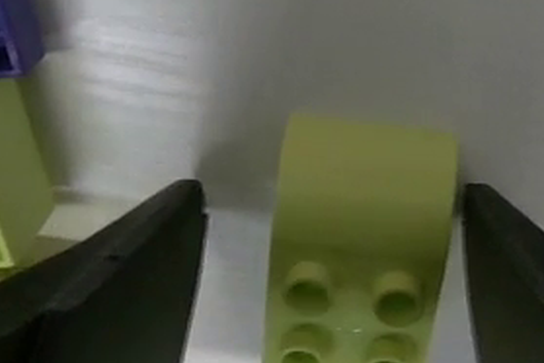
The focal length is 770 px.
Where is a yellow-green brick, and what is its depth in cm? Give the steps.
Location: (363, 246)
Edges: (271, 245), (446, 263)
Size in the image = √((446 − 271)² + (263 − 245)²) = 176 px
Real size ≈ 3.0 cm
Distance from the camera = focal length × real size ÷ size in the image = 770 × 3.0 ÷ 176 = 13.1 cm
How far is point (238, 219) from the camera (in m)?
0.15
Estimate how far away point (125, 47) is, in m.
0.14
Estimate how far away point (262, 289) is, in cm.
16.0
